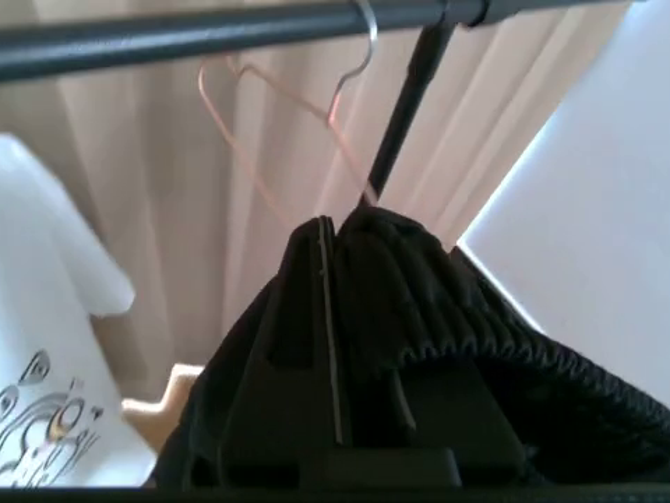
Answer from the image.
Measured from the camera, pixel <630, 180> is 119.8 centimetres away.
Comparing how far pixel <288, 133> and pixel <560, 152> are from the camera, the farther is pixel <560, 152>.
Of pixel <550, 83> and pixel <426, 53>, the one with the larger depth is pixel <550, 83>.
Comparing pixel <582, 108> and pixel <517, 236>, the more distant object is pixel <517, 236>.
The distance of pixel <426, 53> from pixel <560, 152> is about 115.2 centimetres.
